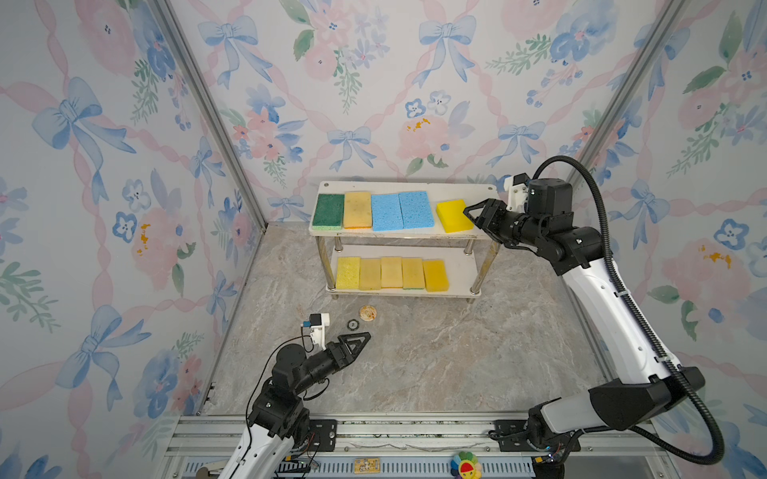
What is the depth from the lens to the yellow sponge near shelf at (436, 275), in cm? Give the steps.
Opposite edges: (436, 258), (436, 292)
Physical span ≈ 11.4 cm
Apparent span = 292 − 258 = 34 px
Focal length ≈ 300 px
Depth = focal length × physical span / apparent span = 300 × 11.4 / 34 = 100.6 cm
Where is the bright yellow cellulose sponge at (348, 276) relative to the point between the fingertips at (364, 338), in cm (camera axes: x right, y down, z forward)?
-6.8, -14.1, 22.4
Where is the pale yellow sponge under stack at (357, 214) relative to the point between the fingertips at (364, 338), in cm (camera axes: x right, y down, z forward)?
-1.6, -31.2, -0.8
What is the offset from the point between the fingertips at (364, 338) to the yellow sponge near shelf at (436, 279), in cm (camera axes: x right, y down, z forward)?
21.8, -13.1, 21.1
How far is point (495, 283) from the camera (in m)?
1.055
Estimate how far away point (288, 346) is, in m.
0.611
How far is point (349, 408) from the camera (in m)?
0.803
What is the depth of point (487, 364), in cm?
87.9
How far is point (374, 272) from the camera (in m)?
0.982
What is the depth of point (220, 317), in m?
0.971
